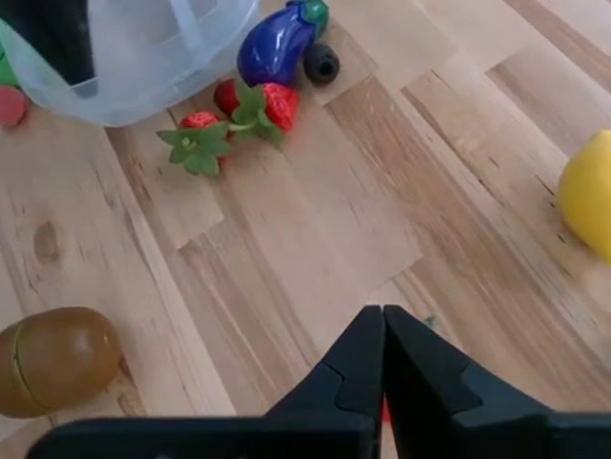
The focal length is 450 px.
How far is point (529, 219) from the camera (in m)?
0.23
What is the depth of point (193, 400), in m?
0.23
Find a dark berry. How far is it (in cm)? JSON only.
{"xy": [322, 63], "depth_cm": 27.6}
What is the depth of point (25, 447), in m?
0.24
